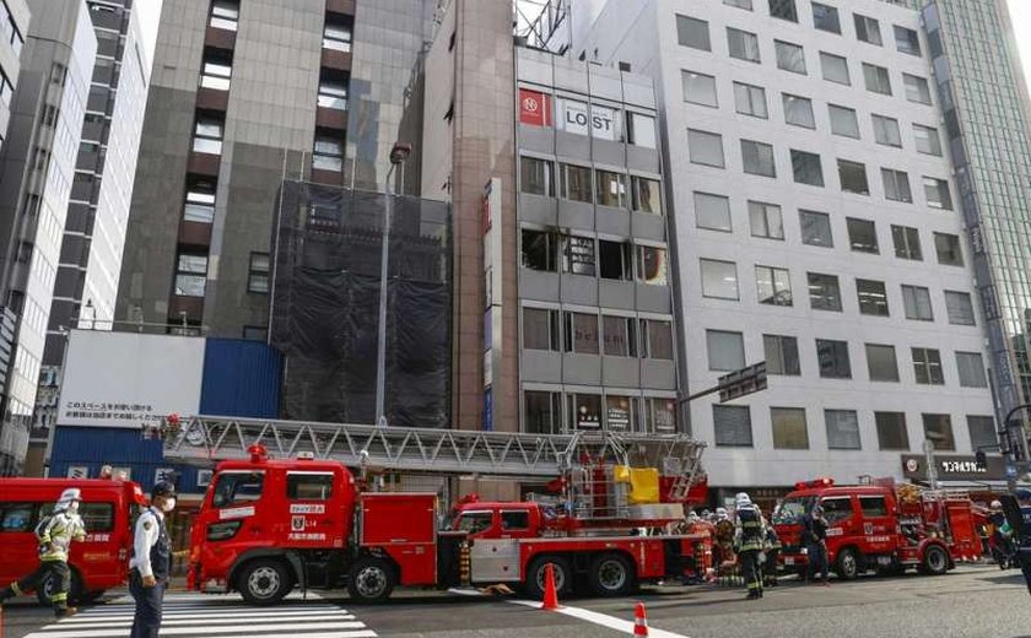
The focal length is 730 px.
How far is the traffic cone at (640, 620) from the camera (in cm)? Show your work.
Edge pixels: (641, 602), (641, 637)
Physical span: about 33.5 cm
Span in pixels = 637 - 602 = 35 px
Distance from the camera = focal length * physical span / span in pixels = 730 * 33.5 / 35 = 698.7 cm
